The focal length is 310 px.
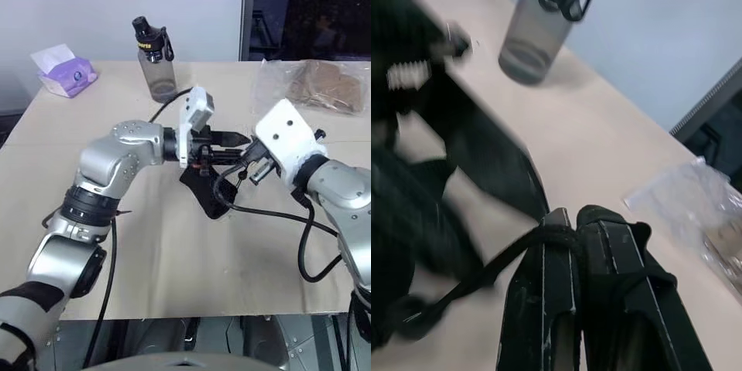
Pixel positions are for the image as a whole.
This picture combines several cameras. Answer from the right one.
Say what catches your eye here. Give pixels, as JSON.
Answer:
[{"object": "thin dark cord", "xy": [492, 266]}]

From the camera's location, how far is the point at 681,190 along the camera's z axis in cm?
46.2

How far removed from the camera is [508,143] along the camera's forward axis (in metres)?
0.135

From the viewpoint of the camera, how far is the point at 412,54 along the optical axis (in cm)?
10.8

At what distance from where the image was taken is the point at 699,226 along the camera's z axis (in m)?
0.437

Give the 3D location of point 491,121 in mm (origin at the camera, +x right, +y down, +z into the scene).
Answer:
(-30, -29, 139)

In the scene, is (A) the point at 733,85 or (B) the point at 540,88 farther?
(A) the point at 733,85

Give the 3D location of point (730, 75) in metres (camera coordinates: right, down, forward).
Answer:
(0.438, -0.279, 0.784)

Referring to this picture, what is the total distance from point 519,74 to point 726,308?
42.4 cm

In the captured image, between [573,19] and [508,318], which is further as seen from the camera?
[573,19]

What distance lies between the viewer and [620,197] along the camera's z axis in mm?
407

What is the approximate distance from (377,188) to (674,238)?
0.389 m

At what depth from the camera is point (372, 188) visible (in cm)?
7.8

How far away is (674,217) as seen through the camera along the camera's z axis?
1.408 ft

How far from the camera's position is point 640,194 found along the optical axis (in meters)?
0.428

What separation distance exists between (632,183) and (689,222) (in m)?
0.096

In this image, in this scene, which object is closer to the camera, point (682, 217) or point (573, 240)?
point (573, 240)

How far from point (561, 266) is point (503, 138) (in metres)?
0.085
